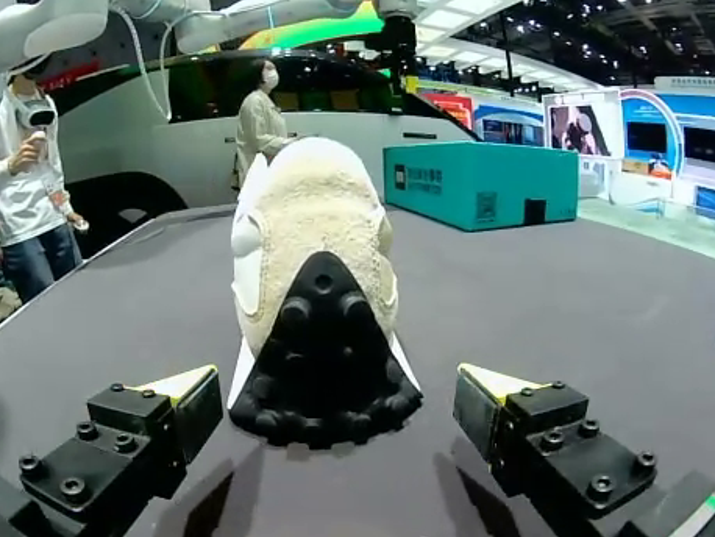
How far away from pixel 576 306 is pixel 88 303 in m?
0.474

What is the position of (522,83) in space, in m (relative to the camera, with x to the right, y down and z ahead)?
(3.715, -4.005, 5.826)

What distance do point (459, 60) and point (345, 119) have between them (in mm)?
4996

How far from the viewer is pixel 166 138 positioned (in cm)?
213.8

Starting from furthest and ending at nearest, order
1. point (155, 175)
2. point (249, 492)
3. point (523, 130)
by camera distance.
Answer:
point (523, 130) → point (155, 175) → point (249, 492)

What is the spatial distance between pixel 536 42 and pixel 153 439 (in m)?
7.699

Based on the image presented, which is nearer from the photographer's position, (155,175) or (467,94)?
(155,175)

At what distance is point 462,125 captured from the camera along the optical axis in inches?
114.46

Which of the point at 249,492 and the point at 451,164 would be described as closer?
the point at 249,492

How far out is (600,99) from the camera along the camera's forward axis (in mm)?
4706

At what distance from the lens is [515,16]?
4.530 meters

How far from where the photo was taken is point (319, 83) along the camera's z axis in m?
2.446

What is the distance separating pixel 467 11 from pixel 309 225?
6.933m

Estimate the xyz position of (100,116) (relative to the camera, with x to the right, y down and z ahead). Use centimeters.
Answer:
(-209.6, -123.5, 189.2)

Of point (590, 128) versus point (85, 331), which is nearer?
point (85, 331)

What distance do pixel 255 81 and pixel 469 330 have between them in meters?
2.702

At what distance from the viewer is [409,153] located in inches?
25.39

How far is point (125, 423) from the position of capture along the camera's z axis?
61mm

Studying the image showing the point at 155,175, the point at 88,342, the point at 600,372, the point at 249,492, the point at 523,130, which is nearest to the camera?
the point at 249,492

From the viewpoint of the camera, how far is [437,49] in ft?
18.223

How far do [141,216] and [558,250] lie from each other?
274.4cm

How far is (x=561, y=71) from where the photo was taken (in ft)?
17.745

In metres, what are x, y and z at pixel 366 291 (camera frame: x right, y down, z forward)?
(0.003, 0.008, 0.119)
